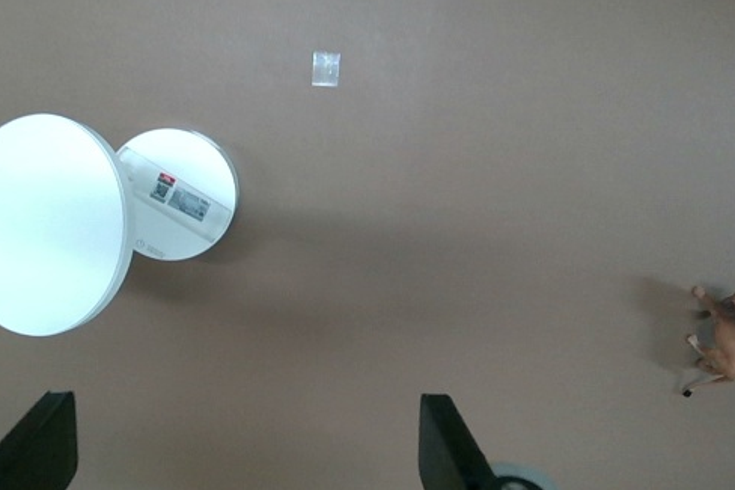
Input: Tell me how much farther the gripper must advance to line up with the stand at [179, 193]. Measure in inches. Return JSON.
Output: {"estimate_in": 14.1}
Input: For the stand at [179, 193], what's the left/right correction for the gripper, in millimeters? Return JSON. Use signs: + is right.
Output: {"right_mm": -85}
